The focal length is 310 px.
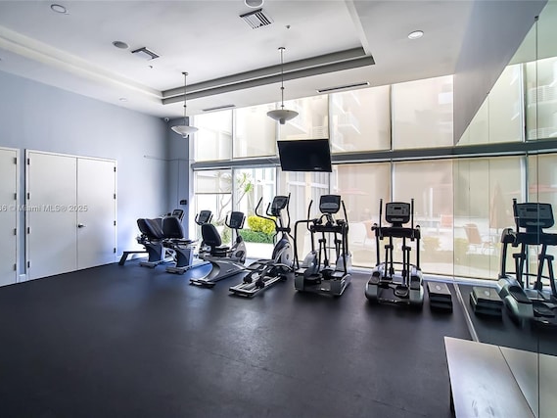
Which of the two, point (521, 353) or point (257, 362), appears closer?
point (521, 353)

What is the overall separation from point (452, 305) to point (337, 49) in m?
4.56

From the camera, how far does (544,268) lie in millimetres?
2880

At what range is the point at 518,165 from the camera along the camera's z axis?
3478mm

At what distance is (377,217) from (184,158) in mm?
5613

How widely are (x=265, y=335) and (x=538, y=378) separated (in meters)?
2.55

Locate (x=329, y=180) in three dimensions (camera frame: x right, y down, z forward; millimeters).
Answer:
(1170, -655, 7166)

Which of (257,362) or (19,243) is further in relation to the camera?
(19,243)

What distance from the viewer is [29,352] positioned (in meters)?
3.26

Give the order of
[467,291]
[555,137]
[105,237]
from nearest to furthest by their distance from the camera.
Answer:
[555,137] < [467,291] < [105,237]

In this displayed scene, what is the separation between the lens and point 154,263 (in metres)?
7.33

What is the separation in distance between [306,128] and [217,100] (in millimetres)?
2200

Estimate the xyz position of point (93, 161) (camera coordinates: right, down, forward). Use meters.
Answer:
(-4.31, -1.12, 7.17)

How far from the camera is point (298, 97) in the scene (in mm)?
7068

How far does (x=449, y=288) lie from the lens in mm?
5705

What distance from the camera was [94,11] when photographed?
13.7 ft

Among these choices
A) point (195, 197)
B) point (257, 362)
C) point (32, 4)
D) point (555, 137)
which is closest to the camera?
point (555, 137)

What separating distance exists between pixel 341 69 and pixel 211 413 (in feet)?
17.6

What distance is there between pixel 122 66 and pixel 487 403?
23.4 feet

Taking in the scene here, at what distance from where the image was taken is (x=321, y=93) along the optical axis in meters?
6.74

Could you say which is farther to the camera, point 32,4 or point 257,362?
point 32,4

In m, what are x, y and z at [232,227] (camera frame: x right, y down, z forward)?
(-1.01, 0.41, 6.79)

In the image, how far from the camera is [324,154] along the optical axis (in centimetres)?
592
